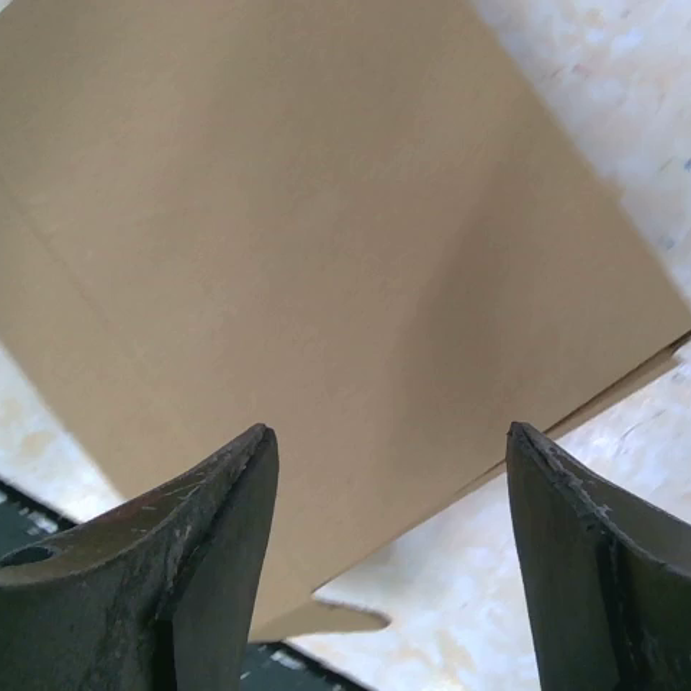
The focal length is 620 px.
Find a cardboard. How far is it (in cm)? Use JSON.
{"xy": [256, 202], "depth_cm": 23.1}
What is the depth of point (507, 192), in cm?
22.2
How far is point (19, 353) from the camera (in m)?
0.266
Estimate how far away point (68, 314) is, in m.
0.249
